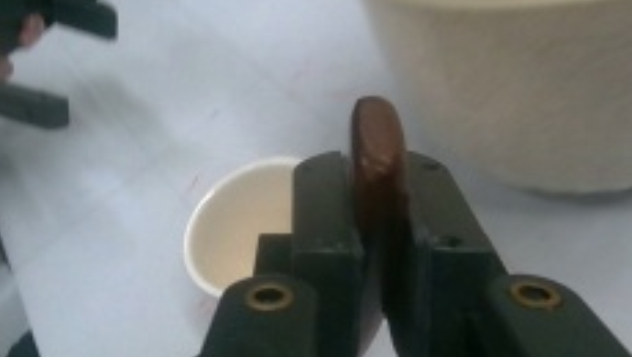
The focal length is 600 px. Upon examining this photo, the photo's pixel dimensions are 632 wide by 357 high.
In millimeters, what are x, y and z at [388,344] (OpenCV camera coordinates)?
(30, 69, 251)

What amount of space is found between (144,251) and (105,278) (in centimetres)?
2.6

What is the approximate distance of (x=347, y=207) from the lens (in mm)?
91

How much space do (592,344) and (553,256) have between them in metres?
0.20

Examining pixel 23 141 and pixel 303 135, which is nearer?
pixel 303 135

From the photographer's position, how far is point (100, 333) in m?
0.31

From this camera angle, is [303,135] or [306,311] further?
[303,135]

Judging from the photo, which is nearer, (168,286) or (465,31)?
(465,31)

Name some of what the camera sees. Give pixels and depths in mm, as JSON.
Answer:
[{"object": "spoon handle", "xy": [377, 141], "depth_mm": 94}, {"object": "cup", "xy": [229, 232], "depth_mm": 250}, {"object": "bin", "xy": [608, 45], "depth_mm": 175}]

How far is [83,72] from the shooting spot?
0.47 m

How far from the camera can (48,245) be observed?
364mm

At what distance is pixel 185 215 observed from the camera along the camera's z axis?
34.1cm

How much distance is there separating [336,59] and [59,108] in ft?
0.55

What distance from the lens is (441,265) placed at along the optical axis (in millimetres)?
78

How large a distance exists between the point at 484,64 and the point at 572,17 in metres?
0.03

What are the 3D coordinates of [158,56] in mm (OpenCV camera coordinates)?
(-120, -93, 451)

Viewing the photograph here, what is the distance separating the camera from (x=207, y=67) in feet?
1.39

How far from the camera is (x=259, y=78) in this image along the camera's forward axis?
395mm
